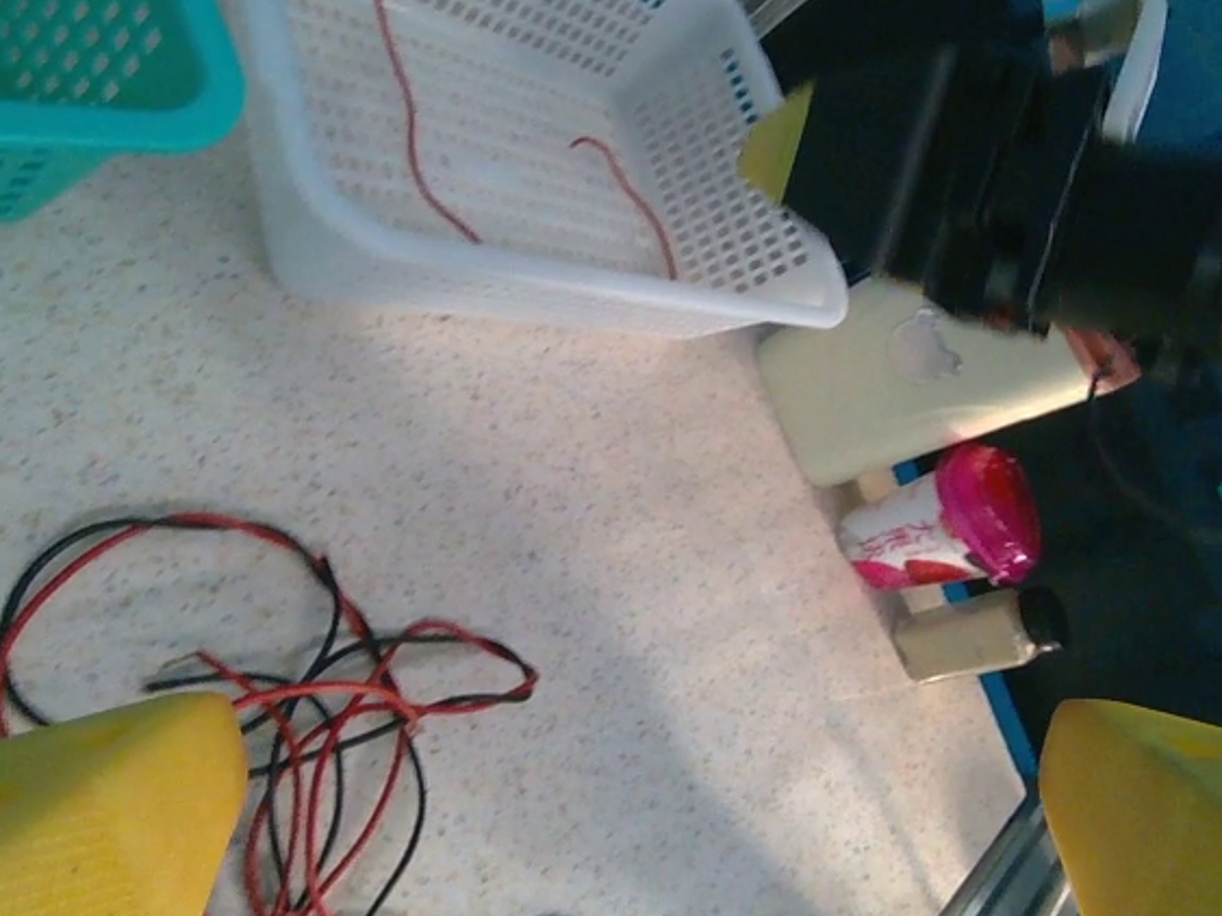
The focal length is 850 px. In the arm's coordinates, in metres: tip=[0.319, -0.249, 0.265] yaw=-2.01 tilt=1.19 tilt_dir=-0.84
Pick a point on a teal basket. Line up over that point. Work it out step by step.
Teal basket: at (85, 53)
Where the gripper would land: (65, 867)
Gap right in the picture ≈ -0.087 m (measured in the arm's xy plane; from this camera angle, the point appears right of the landing spot)
Gap up in the picture ≈ 0.242 m
Picture right, in the arm's axes = (cos(yaw), sin(yaw)) = (cos(-2.01), sin(-2.01)) = (-0.425, -0.905)
Picture up, in the arm's axes = (-sin(yaw), cos(yaw)) = (0.905, -0.425)
Move = gap right × picture right + gap up × picture up = -0.087 × (-0.425, -0.905) + 0.242 × (0.905, -0.425) = (0.256, -0.024) m
Target = tip + move = (0.319, -0.249) + (0.256, -0.024) = (0.575, -0.273) m
Length of the move = √(0.256² + (-0.024)²) = 0.257 m
Lined up before the move (within 0.02 m)? 0.257 ≥ 0.02, so no
